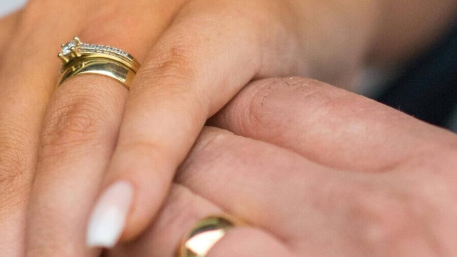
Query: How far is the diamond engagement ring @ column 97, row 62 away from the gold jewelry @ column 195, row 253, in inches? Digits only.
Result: 2.3
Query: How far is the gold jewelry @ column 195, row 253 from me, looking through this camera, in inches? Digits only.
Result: 11.7
